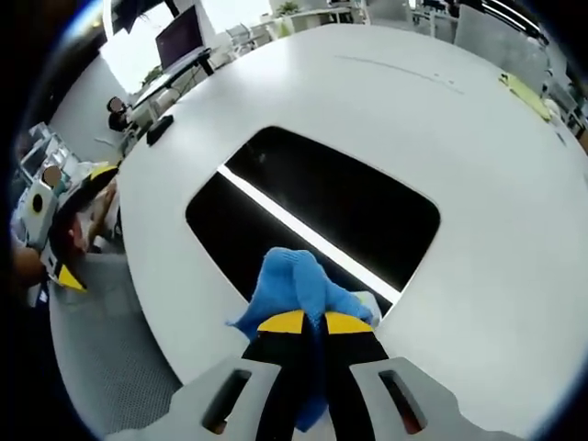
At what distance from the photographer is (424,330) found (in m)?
0.109

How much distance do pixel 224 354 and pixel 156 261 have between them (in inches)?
5.92

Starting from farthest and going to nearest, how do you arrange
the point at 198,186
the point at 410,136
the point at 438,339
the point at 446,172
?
the point at 198,186
the point at 410,136
the point at 446,172
the point at 438,339

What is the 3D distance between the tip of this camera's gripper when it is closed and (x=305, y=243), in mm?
48

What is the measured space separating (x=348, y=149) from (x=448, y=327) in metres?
0.190

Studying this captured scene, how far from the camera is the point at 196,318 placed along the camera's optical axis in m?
0.152

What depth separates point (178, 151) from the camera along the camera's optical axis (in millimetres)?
282

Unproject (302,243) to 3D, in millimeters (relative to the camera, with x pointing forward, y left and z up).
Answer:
(153, 3, -15)

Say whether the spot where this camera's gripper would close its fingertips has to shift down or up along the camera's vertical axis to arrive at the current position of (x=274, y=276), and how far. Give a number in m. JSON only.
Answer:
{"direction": "up", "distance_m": 0.021}

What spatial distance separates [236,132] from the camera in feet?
0.814

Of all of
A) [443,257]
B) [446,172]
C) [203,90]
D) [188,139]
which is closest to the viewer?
[443,257]

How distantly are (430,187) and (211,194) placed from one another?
8.98 inches

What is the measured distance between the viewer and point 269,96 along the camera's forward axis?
0.274 m

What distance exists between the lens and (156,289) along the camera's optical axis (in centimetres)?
17.6

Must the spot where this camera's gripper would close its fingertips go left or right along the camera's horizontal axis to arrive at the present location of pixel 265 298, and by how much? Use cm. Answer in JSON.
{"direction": "left", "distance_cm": 3.8}

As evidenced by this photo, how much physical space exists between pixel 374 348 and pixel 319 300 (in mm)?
50

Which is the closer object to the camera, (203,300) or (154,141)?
(203,300)

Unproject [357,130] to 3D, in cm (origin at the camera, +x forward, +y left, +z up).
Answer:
(19.7, -5.9, 10.7)

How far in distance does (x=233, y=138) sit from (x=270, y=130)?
0.063 m

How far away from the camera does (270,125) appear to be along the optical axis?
8.92 inches

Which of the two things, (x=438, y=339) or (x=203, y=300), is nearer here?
(x=438, y=339)

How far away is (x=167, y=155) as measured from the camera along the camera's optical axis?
29.0 cm

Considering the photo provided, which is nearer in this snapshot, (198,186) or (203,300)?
(203,300)

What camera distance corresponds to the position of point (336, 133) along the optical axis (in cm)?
20.1

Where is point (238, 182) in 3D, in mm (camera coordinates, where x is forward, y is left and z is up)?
(197, 73, 45)

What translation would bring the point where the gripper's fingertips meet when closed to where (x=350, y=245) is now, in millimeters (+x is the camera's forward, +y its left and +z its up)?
(15, -22, 39)

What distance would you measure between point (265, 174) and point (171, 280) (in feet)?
0.531
